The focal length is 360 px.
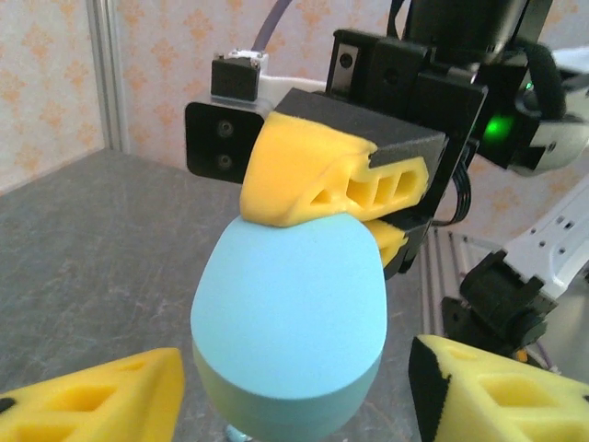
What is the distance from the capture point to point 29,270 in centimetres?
47.8

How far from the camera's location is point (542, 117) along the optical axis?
205mm

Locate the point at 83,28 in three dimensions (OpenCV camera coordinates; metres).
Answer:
(-0.401, -0.376, 0.695)

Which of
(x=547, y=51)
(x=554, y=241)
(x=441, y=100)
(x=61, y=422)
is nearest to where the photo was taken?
(x=61, y=422)

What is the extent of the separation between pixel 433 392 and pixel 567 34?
2.215 feet

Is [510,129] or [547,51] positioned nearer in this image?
[547,51]

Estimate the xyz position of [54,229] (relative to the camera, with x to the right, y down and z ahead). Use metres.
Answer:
(-0.363, 0.012, 0.553)

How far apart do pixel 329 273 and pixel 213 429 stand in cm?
34.2

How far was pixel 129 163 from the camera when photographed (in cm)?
76.8

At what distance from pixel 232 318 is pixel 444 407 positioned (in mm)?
46

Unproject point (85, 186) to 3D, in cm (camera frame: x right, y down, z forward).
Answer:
(-38.1, -6.6, 66.9)

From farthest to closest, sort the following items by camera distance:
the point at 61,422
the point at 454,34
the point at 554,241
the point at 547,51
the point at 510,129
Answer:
the point at 554,241
the point at 510,129
the point at 547,51
the point at 454,34
the point at 61,422

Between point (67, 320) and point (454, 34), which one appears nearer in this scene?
point (454, 34)

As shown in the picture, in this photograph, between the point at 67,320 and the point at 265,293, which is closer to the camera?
the point at 265,293

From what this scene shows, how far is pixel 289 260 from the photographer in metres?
0.079

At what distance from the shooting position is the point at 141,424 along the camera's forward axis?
70 millimetres

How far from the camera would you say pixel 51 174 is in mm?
684

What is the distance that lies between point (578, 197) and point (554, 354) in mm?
269

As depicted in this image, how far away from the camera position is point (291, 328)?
0.219 ft

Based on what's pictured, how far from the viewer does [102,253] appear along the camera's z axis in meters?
0.527

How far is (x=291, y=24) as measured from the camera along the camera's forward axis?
2.069ft

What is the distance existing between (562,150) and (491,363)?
20.5cm
